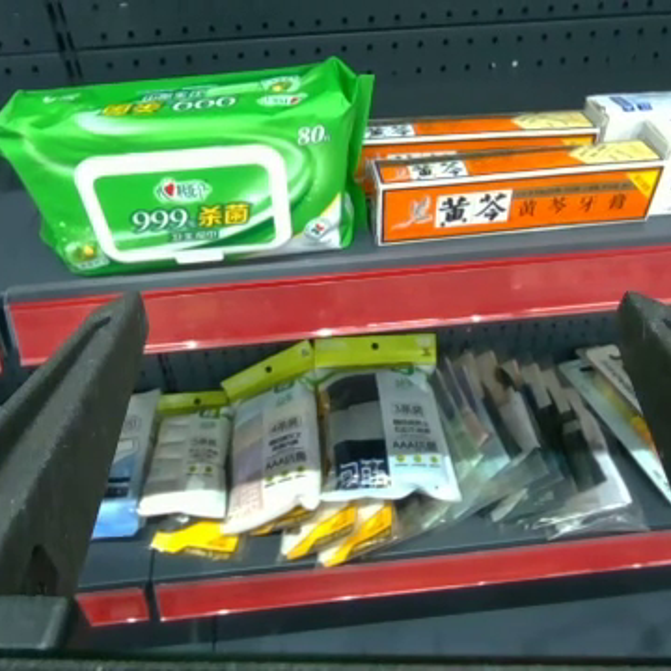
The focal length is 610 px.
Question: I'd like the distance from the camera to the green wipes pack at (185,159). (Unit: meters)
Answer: It's 0.350 m away.

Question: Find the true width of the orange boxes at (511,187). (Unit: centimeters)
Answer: Maybe 5.4 cm.

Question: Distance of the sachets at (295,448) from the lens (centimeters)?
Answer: Maybe 78.7 cm.

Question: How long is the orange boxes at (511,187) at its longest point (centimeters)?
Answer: Looks like 20.1 cm.

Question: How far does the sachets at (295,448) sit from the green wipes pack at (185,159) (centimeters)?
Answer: 50.3 cm

